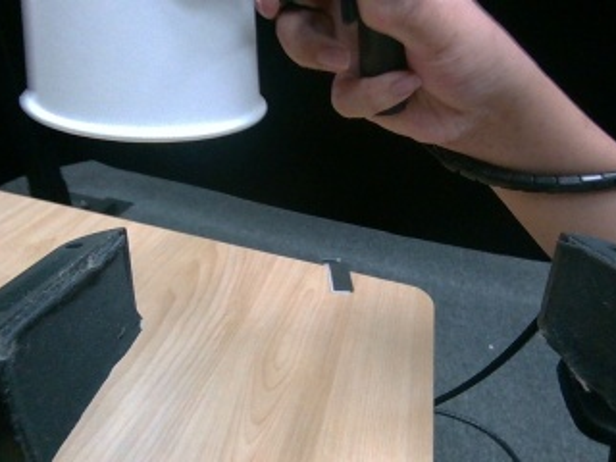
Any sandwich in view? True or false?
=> False.
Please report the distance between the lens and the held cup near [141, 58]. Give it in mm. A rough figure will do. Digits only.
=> 128
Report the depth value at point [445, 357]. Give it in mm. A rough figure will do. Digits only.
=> 1154
